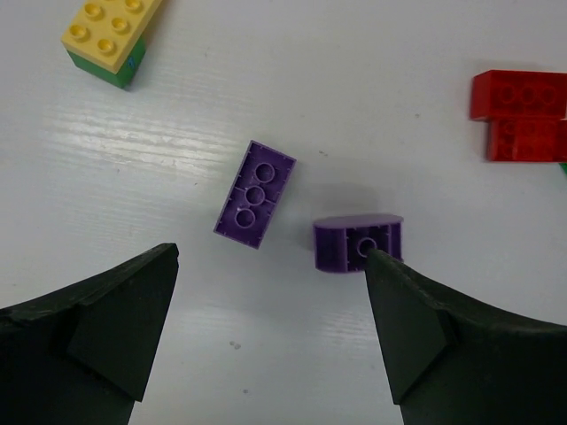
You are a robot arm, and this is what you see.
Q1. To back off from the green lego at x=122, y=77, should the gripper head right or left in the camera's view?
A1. right

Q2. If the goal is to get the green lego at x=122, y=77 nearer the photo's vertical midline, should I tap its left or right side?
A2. left

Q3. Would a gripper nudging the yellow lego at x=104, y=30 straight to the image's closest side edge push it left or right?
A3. left

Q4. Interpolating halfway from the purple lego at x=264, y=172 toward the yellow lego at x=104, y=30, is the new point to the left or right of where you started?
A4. left

